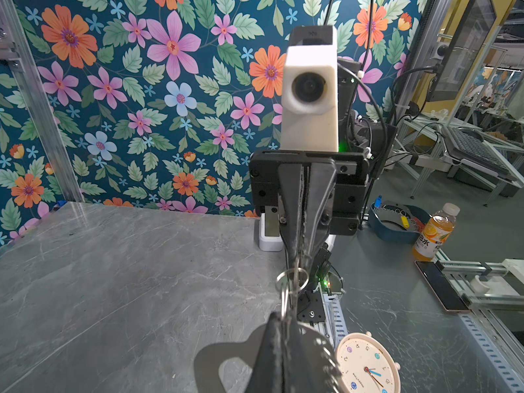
Input: Across the image, toward the monitor located at (478, 17), which way does the round clock located at (369, 369) need to go? Left or right?
Output: Right.
Input: Vertically in the frame, which direction is the monitor located at (478, 17) from the orange juice bottle located at (441, 224): down or up?
Output: Up.
Input: Would you say the round clock located at (369, 369) is closer to the viewer than the orange juice bottle located at (441, 224), or farther from the viewer?
Output: Closer.
Input: In this photo, which way must the orange juice bottle located at (441, 224) travel vertically to reach the round clock located at (369, 369): up or down?
Output: Down.
